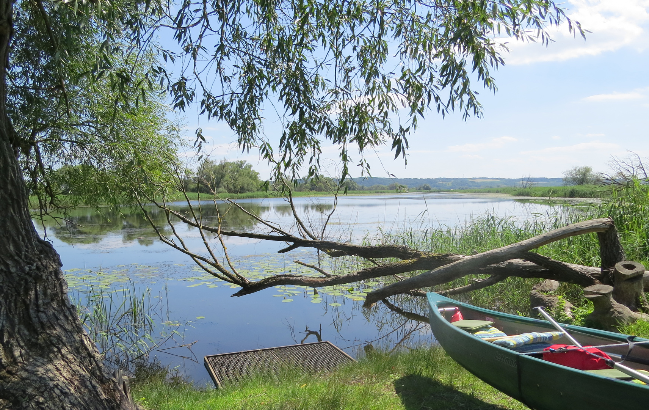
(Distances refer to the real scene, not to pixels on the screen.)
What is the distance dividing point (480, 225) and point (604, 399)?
7879 mm

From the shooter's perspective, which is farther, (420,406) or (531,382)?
(420,406)

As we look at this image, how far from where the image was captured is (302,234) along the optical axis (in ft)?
18.7

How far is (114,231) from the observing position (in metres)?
18.8

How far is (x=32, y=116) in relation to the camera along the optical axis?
19.6 feet

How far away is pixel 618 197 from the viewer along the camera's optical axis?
763 cm

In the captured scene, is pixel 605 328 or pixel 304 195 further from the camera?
pixel 304 195

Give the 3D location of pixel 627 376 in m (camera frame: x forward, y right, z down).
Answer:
(2.59, 1.84, 1.04)

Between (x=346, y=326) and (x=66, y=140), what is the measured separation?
543cm

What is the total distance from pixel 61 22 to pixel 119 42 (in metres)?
0.57

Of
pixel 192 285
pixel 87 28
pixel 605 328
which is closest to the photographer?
pixel 87 28

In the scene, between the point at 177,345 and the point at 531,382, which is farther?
the point at 177,345

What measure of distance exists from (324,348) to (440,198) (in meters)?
43.0

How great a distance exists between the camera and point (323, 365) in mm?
5278

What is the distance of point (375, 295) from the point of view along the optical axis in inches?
206

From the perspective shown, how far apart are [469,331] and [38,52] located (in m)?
6.13

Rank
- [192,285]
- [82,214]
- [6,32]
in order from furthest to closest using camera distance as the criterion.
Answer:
[82,214]
[192,285]
[6,32]

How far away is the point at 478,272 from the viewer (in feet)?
17.8

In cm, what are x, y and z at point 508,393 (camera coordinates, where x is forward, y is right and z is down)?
(303, 131, 134)

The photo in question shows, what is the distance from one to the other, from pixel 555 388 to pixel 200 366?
450 centimetres

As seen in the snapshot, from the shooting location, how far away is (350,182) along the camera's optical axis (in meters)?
4.30

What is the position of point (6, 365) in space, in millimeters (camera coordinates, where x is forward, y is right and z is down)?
(2281, -1695, 857)

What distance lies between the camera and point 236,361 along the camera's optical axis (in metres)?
5.60
